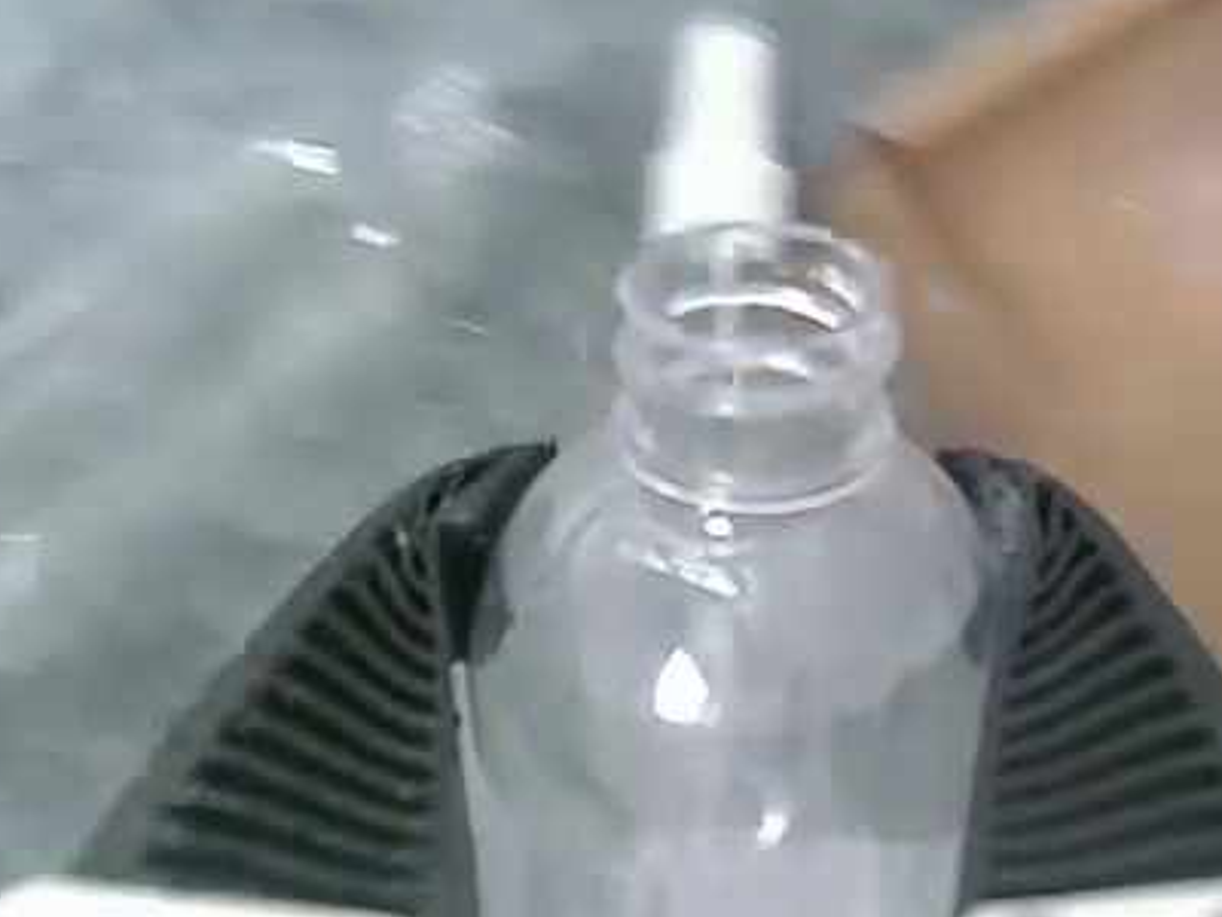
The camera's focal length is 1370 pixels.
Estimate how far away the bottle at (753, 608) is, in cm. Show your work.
Actual span ≈ 4.1 cm
Edge pixels: (481, 608), (982, 608)
Apparent span = 982 - 481 = 501 px
Distance = focal length × actual span / apparent span = 1370 × 4.1 / 501 = 11.2 cm
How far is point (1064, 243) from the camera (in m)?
0.27
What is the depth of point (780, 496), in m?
0.11
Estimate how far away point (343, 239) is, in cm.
24.5
